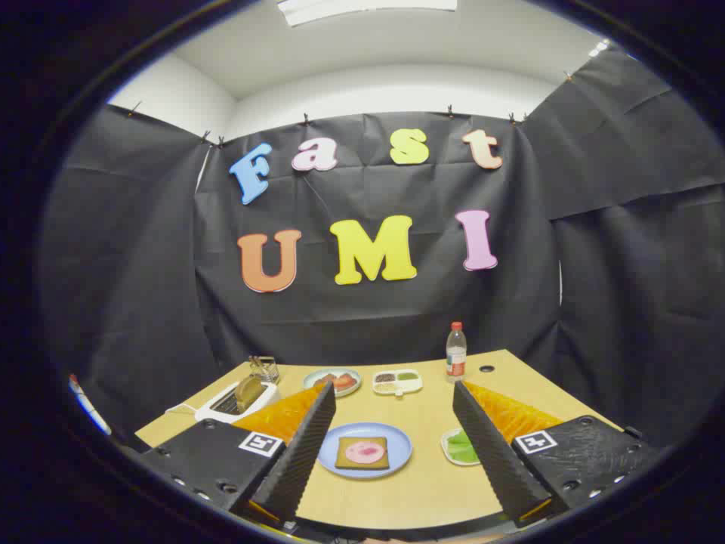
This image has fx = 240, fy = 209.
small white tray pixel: (448, 444)
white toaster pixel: (237, 401)
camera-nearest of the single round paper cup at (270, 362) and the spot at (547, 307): Not in this picture
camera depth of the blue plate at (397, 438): 15.6 in
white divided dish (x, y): (397, 381)
